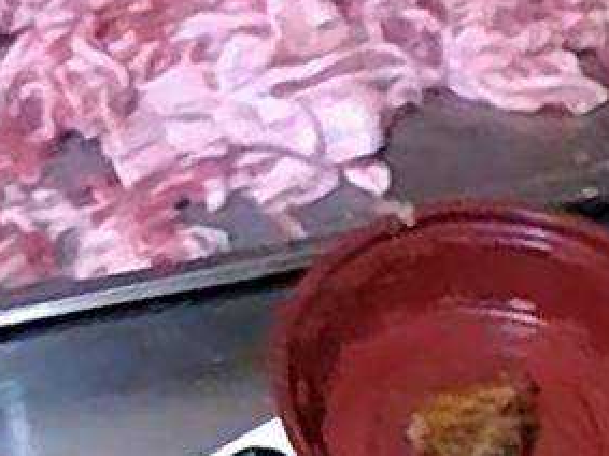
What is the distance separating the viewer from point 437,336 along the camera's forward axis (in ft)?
2.167

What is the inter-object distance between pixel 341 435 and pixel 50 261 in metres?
0.191

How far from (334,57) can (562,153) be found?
0.131 meters

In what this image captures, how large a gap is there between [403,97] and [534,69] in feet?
0.242

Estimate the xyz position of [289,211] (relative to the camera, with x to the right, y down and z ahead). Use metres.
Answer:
(-0.008, -0.008, 0.782)

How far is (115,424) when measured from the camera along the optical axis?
69.7cm

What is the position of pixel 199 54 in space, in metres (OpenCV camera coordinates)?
(-0.056, -0.091, 0.819)

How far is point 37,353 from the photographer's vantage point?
72.1 centimetres

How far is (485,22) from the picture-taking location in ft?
2.780

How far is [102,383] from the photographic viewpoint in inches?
28.05

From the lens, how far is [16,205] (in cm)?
78.2

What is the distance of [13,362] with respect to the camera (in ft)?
2.359

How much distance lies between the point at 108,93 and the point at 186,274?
13.1 cm

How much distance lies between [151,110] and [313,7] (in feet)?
0.341

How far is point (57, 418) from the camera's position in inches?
27.76

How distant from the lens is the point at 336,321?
65.6 cm

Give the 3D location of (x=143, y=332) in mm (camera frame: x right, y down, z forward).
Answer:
(-76, 49, 722)
